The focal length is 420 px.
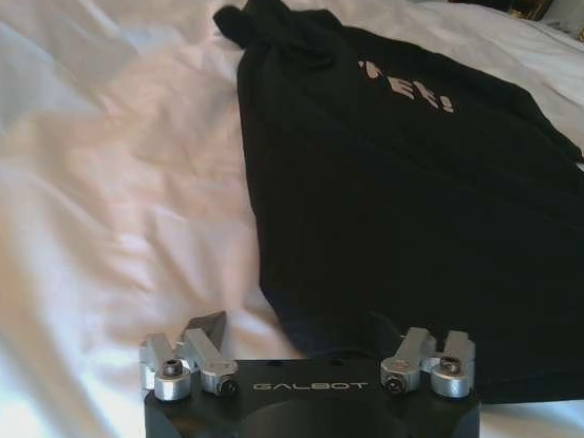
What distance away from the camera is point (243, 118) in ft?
1.172

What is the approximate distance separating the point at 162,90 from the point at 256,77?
3.88 inches

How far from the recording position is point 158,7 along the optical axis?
0.549 meters

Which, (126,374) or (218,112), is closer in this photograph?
(126,374)

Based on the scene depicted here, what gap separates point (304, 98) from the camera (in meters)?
0.409

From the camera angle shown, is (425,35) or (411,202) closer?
(411,202)

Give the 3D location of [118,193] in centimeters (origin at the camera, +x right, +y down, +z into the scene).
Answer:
(-10.8, -1.6, 25.4)

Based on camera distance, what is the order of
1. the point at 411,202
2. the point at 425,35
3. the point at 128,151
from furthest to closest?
the point at 425,35, the point at 411,202, the point at 128,151

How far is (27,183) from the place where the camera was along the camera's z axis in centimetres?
24.2

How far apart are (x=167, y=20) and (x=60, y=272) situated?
1.334 ft

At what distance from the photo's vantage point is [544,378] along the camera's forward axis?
0.258 meters

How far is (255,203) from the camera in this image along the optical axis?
280 mm

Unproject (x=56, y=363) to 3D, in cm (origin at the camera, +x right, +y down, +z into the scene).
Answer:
(-10.2, 6.3, 17.3)

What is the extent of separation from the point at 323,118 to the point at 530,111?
0.423m

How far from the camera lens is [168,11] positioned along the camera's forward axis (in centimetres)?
55.0

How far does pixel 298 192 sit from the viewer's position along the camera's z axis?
0.305 meters

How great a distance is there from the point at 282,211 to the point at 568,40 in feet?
4.194

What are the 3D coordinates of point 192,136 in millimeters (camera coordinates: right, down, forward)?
(-77, -63, 319)

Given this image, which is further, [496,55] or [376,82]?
[496,55]

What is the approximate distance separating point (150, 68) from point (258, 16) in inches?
7.78

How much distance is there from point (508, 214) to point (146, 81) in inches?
13.80

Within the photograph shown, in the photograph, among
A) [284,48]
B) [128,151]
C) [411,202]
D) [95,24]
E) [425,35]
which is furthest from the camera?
[425,35]

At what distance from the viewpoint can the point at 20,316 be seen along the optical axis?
7.15 inches
